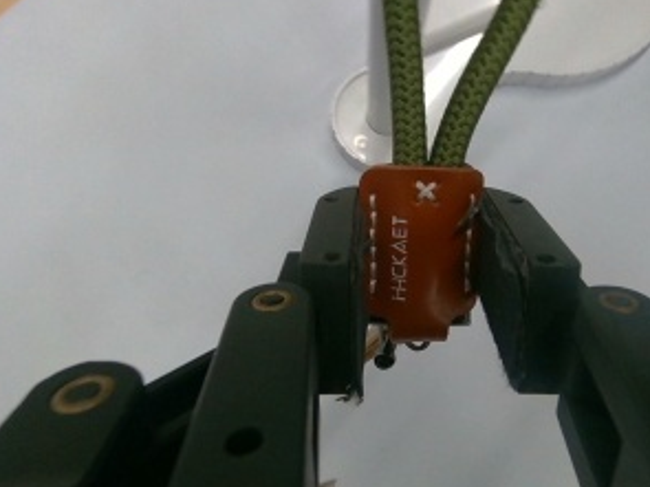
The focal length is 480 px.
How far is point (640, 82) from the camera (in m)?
0.278
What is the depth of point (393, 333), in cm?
10.5
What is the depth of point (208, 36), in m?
0.265
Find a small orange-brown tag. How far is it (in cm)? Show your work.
Pixel: (419, 199)
Endpoints: (420, 168), (420, 340)
Size in pixels = 340 - 168 = 172 px
Actual size ≈ 3.7 cm
Distance from the camera = focal length * actual size / size in pixels = 480 * 3.7 / 172 = 10.3 cm
